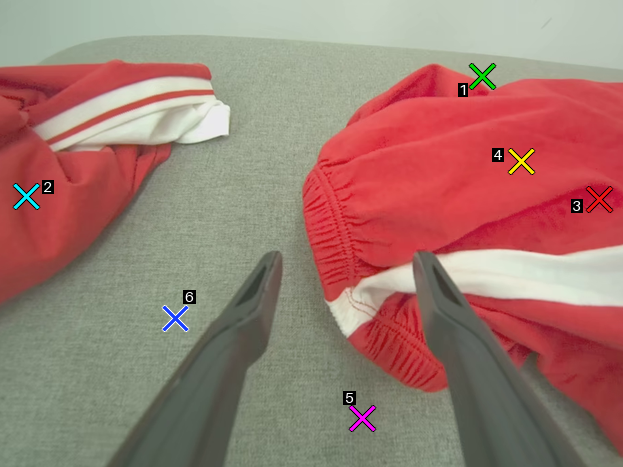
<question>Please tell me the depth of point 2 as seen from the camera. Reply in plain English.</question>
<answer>The estimated depth of point 2 from the camera is 143 millimeters.</answer>
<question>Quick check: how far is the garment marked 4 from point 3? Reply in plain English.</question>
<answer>The distance separating the garment marked 4 and point 3 is roughly 39 millimeters.</answer>
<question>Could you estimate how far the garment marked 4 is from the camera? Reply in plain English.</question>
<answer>Looking through the camera, the garment marked 4 is about 130 millimeters away.</answer>
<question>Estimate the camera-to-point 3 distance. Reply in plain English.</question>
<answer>The camera sees point 3 at a depth of 130 millimeters.</answer>
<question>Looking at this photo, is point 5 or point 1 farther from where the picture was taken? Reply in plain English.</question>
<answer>Comparing how far point 5 and point 1 are from the camera, the farther is point 1.</answer>
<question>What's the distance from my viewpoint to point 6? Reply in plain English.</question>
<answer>From the lens, point 6 is about 155 millimeters away.</answer>
